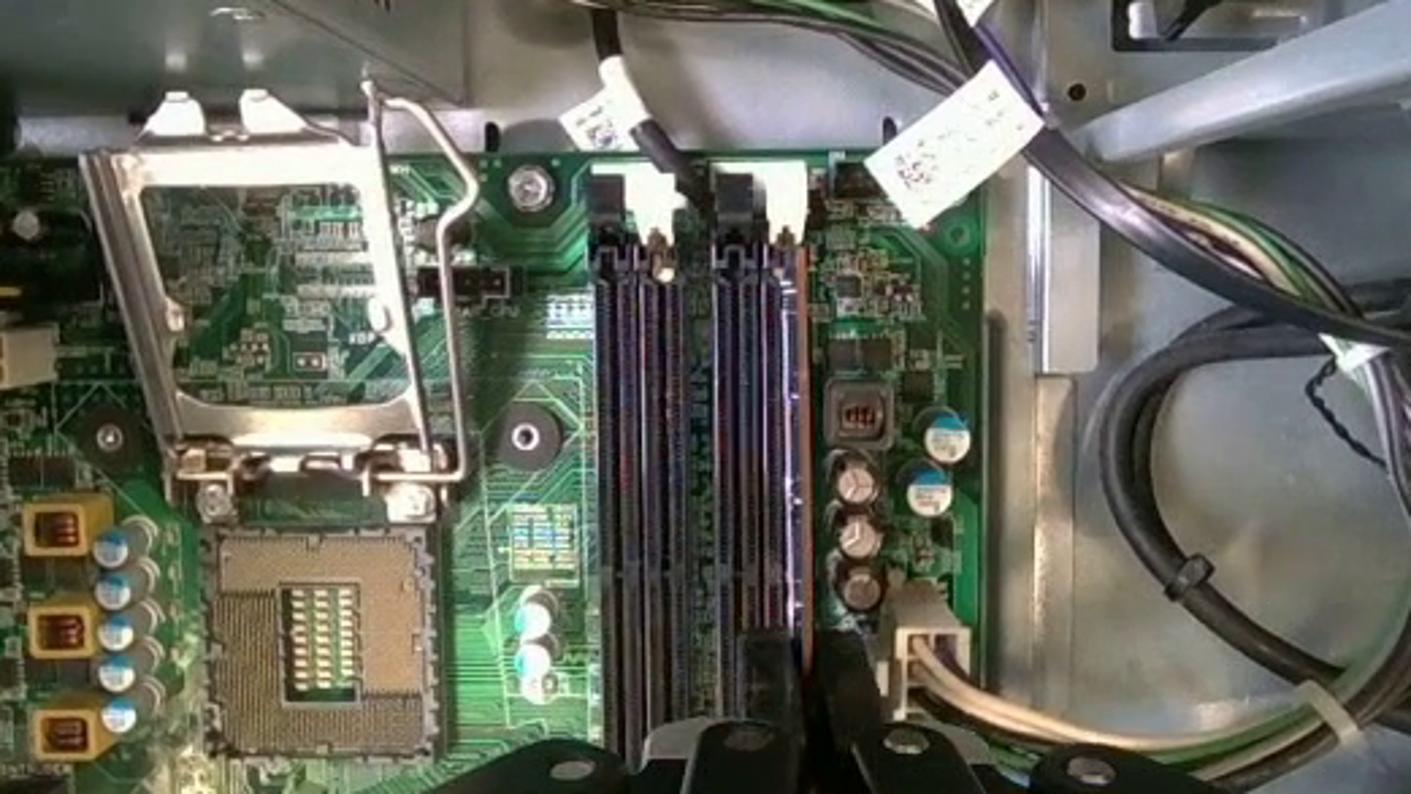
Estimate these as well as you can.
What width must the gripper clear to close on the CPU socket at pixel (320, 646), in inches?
approx. 1.6 in
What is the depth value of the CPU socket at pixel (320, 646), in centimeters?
approx. 19.1 cm
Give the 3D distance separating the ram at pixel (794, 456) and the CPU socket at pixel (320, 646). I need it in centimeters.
approx. 9.2 cm
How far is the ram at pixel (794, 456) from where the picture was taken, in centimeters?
approx. 18.0 cm
